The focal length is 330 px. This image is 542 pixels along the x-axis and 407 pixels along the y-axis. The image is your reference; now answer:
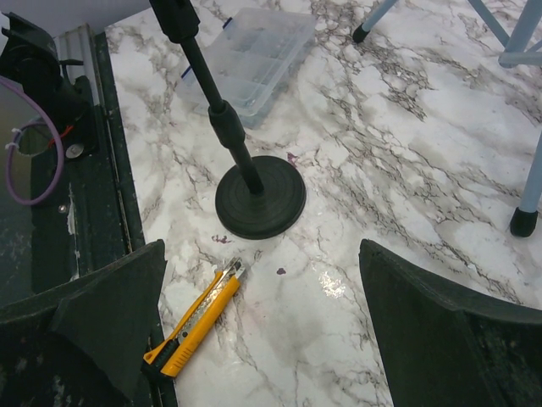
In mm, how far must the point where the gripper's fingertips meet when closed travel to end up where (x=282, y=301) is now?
206

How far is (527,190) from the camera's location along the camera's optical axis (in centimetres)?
30.2

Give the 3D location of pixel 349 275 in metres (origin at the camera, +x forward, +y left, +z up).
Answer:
(0.338, -0.077, -0.070)

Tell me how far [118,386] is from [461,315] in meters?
0.10

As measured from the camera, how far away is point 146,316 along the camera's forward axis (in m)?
0.13

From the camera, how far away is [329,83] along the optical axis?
1.562 feet

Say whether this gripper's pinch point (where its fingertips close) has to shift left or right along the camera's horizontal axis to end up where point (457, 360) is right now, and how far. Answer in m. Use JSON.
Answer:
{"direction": "right", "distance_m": 0.044}

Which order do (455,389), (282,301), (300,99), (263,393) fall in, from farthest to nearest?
(300,99), (282,301), (263,393), (455,389)

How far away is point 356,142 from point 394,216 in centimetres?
11.2

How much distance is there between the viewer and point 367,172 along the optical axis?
0.39 meters

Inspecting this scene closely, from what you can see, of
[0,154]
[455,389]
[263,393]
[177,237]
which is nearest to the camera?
[455,389]

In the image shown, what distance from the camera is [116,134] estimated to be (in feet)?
1.71

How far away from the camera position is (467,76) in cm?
43.3

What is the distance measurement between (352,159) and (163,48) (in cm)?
43.1

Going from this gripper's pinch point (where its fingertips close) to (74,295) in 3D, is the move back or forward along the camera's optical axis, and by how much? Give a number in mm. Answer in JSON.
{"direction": "back", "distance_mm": 61}

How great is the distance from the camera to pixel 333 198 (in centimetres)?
38.5

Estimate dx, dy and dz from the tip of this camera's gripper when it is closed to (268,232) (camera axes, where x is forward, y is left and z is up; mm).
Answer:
(222, 0, -10)

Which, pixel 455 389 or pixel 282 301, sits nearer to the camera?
pixel 455 389

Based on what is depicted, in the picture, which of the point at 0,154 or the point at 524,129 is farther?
the point at 0,154

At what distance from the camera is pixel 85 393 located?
87mm

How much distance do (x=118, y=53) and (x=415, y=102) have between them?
544 mm

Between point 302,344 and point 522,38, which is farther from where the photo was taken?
point 522,38

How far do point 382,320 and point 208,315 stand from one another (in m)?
0.25

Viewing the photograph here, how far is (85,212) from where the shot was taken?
0.45 meters

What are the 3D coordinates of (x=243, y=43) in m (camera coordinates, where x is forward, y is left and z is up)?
(0.509, 0.047, 0.250)

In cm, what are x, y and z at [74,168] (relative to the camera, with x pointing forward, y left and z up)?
(49.3, 29.7, 5.6)

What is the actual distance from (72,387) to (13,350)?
25 mm
